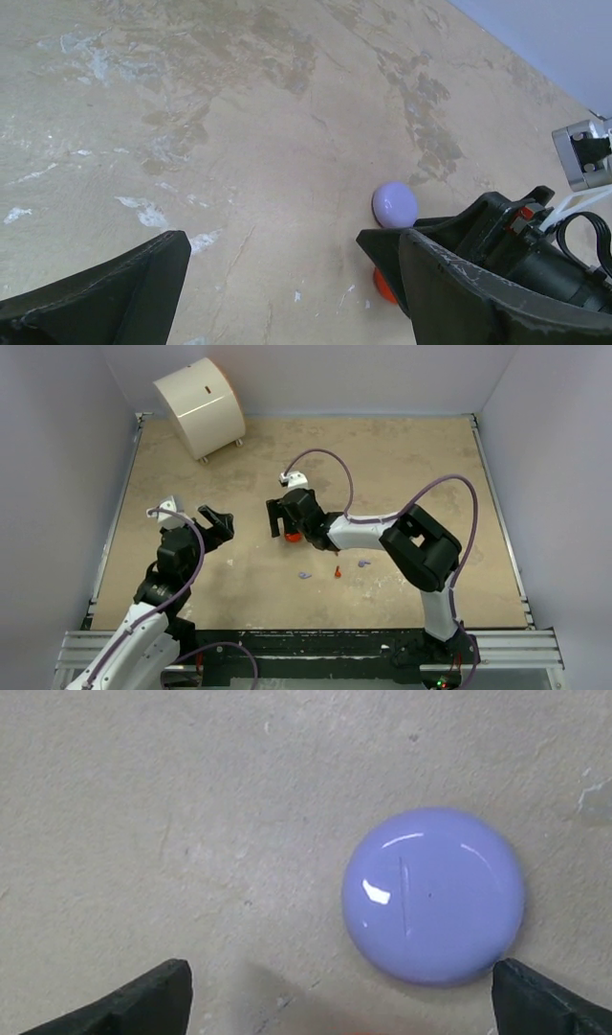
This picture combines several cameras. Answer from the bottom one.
Width across the lilac case near (x=435, y=895), please. Give it in metres.
Answer:
0.050m.
